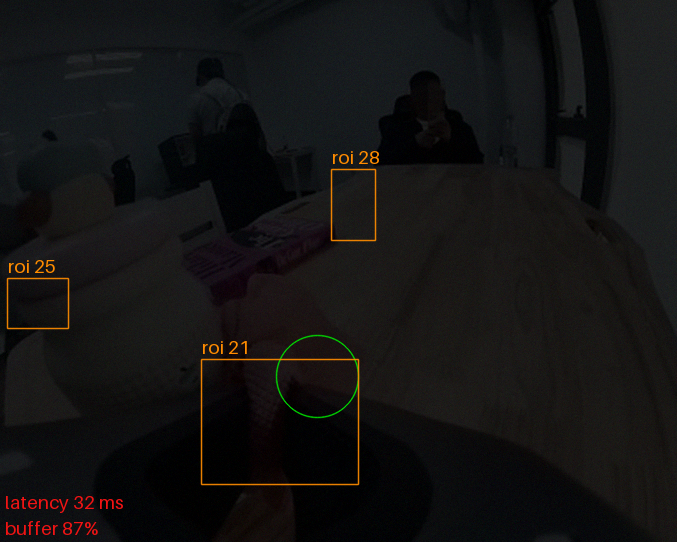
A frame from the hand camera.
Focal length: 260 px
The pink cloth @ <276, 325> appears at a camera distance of 11.8 cm.
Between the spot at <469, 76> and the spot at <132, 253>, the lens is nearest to the spot at <132, 253>.
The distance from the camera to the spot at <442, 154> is 127.1 cm.
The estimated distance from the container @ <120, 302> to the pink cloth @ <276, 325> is 6.9 cm.
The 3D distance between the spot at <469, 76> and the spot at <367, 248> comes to 304.1 cm.
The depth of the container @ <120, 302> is 5.9 cm.
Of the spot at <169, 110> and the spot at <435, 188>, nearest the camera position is the spot at <435, 188>.
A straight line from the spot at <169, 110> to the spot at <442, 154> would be 292.8 cm long.
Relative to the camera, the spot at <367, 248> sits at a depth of 42.4 cm.
